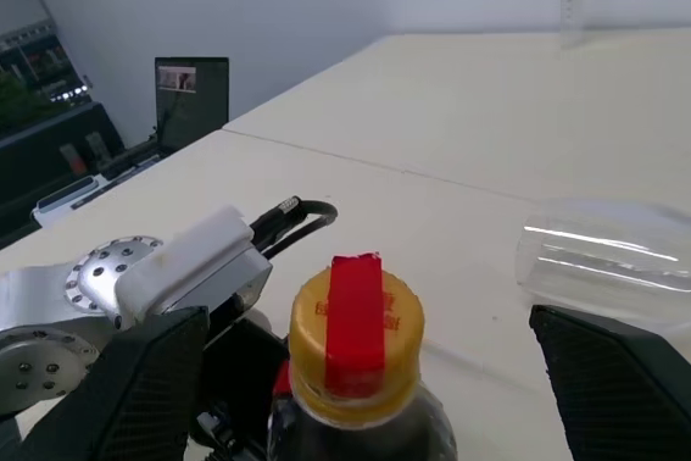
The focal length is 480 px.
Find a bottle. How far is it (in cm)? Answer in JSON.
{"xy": [363, 449], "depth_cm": 11.3}
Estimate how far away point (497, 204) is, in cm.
38.1
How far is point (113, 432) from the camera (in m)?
0.060
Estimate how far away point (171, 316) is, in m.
0.092
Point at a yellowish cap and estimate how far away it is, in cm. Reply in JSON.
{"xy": [403, 315], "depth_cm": 9.8}
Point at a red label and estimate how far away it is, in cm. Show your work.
Position in the image: (357, 303)
Edge pixels: (357, 257), (357, 396)
Apparent span = 396 - 257 = 139 px
Physical span ≈ 3.1 cm
Distance = focal length × physical span / apparent span = 480 × 3.1 / 139 = 10.7 cm
